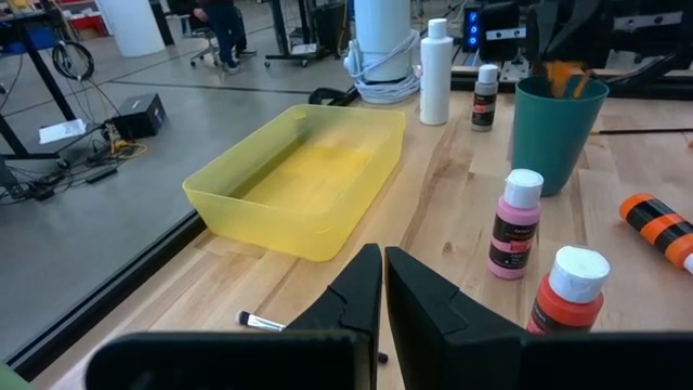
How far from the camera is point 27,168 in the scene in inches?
97.78

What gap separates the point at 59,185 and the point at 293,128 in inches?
97.44

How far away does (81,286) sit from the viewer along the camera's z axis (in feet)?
4.987

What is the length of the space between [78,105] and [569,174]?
13.043ft

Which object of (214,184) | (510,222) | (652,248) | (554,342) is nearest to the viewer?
(554,342)

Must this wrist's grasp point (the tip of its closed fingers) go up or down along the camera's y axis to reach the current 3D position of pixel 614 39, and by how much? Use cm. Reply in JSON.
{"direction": "up", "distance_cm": 17.0}

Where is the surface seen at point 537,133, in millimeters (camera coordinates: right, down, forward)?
(196, -67, 364)

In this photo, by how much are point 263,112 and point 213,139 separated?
0.463 meters

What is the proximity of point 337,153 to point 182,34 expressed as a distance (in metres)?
5.090

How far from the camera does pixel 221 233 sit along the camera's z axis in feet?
1.326

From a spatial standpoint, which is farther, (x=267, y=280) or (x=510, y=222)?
(x=267, y=280)

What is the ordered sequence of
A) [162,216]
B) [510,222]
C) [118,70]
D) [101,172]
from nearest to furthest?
[510,222]
[162,216]
[101,172]
[118,70]

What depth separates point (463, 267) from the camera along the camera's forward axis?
338 mm

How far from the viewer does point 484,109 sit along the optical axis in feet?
1.816

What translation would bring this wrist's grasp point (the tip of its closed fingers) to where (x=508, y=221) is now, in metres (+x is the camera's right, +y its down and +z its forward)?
(0.117, -0.001, 0.171)

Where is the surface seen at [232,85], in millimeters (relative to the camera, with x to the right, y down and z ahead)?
(-1120, -1082, 3337)

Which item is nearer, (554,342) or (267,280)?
(554,342)

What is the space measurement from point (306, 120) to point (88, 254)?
1.695m

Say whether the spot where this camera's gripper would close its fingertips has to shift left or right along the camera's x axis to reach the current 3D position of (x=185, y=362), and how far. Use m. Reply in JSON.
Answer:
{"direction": "left", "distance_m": 0.027}

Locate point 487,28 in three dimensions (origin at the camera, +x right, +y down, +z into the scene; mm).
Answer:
(158, -193, 397)

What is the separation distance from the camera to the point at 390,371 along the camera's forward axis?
24.5 centimetres

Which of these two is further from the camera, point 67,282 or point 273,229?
point 67,282

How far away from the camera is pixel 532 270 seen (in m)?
0.327

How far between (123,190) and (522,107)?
2.317 m

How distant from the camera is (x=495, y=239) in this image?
30.2 cm

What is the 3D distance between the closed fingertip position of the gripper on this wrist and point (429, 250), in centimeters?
26.3

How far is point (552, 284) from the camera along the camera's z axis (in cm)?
20.9
